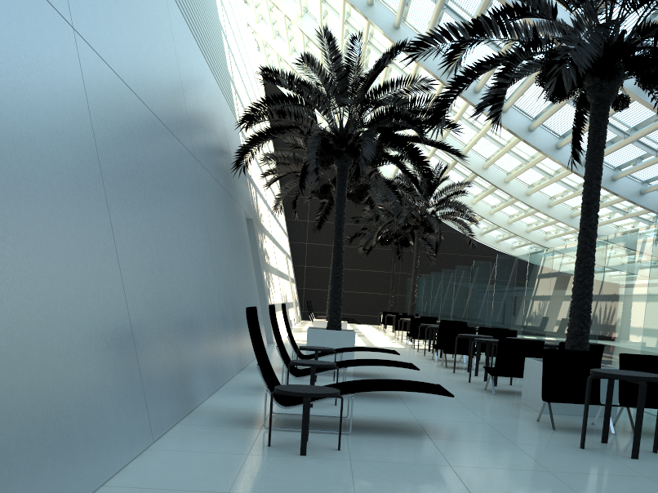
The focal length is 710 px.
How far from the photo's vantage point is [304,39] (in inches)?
1187

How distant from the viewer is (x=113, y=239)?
5.85 m

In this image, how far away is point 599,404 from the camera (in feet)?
24.2

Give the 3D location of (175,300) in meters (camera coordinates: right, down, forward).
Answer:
(-1.64, 0.59, 7.73)

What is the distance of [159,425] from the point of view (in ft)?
19.8

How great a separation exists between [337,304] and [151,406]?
369 inches

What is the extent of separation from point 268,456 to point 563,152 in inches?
711

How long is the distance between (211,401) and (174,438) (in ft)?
7.38

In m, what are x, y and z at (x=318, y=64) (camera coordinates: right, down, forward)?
(-0.17, -3.26, 14.02)

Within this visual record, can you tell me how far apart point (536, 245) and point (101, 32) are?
32.3 metres

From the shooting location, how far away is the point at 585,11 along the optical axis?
27.4ft

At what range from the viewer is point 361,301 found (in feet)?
131

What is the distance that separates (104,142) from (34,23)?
48.7 inches

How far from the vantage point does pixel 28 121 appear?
4581mm

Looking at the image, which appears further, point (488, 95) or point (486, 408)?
point (488, 95)

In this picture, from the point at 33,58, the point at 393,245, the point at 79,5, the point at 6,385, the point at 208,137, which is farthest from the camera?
the point at 393,245

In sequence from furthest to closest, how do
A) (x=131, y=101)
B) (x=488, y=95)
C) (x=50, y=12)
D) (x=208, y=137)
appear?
(x=208, y=137) → (x=488, y=95) → (x=131, y=101) → (x=50, y=12)

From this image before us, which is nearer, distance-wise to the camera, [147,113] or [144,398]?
[144,398]

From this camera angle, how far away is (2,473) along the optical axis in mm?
3212

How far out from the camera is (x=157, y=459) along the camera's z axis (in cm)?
519

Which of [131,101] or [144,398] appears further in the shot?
[131,101]

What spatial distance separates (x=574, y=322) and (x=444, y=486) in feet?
17.2

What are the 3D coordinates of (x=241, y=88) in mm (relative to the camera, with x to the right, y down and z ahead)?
(-2640, -4677, 23167)
